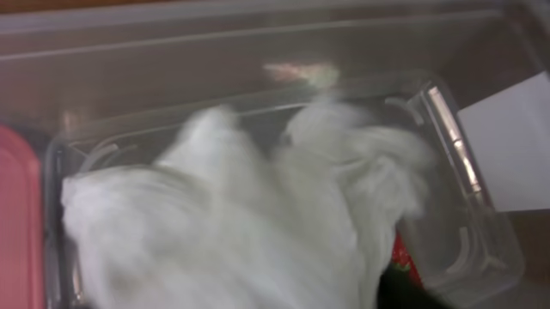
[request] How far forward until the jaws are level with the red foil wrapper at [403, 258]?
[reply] Roughly 8.4 cm.
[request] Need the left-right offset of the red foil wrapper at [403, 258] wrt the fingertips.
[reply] About 9.7 cm right.
